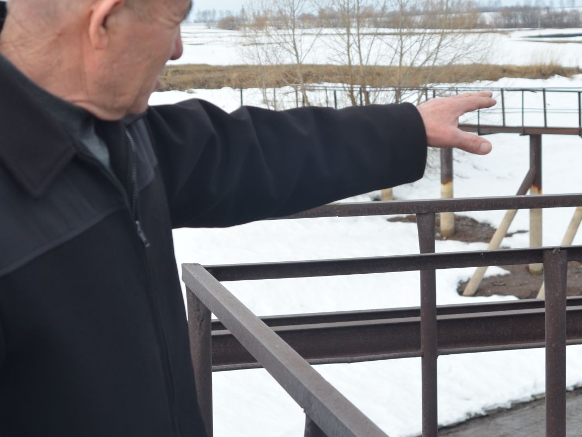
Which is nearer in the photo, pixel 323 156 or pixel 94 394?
pixel 94 394

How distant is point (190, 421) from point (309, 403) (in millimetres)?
233

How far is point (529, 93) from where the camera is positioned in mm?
26728

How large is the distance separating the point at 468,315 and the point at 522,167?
1901cm

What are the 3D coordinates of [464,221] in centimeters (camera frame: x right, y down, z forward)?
(359, 5, 1912)

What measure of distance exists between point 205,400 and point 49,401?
1.05 metres

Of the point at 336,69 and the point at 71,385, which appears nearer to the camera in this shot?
the point at 71,385

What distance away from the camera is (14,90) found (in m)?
1.08

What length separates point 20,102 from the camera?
3.54 feet

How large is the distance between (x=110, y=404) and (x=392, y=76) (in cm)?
2053

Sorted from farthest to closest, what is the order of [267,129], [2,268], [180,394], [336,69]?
[336,69] → [267,129] → [180,394] → [2,268]

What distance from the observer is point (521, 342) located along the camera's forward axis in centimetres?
377

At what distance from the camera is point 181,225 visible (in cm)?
161

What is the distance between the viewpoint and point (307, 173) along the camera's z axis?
1663mm

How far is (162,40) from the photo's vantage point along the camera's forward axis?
3.77ft

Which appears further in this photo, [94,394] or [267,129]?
[267,129]

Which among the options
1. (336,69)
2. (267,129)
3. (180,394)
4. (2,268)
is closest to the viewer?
(2,268)

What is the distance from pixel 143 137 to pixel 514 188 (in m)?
20.2

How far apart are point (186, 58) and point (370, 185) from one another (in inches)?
1295

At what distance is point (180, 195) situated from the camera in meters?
1.54

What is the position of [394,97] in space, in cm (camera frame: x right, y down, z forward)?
(239, -278, 2134)

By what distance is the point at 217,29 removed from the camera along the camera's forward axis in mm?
52774

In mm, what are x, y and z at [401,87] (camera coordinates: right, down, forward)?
(2489, -2940, 20752)
